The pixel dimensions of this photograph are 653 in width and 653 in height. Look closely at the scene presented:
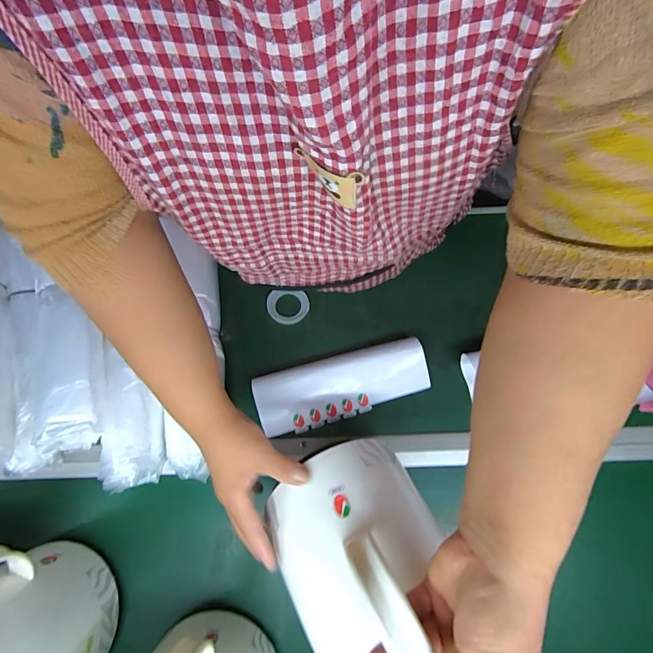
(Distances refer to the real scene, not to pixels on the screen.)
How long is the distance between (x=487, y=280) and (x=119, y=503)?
1.974ft

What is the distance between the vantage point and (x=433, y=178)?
256 mm

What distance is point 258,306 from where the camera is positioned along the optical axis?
52.9 cm

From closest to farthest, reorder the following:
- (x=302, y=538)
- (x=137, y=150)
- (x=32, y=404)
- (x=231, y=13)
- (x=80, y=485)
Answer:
1. (x=231, y=13)
2. (x=137, y=150)
3. (x=302, y=538)
4. (x=32, y=404)
5. (x=80, y=485)

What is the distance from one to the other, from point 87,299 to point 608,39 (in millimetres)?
355

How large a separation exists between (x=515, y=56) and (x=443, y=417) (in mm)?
420

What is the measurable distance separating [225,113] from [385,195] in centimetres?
12.1

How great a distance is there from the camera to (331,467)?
0.354 metres

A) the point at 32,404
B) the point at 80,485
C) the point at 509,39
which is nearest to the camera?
the point at 509,39

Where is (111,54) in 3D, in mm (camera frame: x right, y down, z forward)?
(-99, -126, 170)

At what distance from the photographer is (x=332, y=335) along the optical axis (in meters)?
0.537

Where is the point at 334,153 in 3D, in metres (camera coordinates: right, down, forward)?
(0.004, -0.094, 0.200)

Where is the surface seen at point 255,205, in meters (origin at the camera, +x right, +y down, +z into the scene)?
(-0.051, -0.087, 0.265)

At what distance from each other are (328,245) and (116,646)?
532mm

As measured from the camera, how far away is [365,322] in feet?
1.751

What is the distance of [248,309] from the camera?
20.63 inches

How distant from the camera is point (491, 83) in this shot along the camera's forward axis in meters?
0.197

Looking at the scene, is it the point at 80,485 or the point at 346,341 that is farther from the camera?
the point at 80,485

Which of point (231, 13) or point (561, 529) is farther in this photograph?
point (561, 529)

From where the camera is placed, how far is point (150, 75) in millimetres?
180

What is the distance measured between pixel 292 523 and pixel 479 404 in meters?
0.205

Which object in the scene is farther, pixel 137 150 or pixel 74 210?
pixel 74 210

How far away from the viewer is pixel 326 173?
0.720 ft
